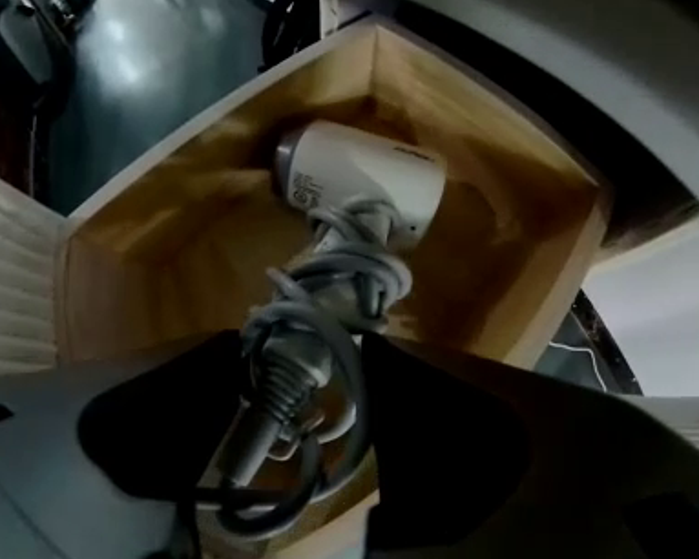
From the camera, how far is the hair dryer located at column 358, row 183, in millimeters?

170

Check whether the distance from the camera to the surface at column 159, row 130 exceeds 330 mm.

yes

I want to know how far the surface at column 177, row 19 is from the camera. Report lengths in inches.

36

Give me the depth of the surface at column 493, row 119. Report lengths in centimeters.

17

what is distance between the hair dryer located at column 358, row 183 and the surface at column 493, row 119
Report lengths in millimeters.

112

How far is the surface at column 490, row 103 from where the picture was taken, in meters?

0.16

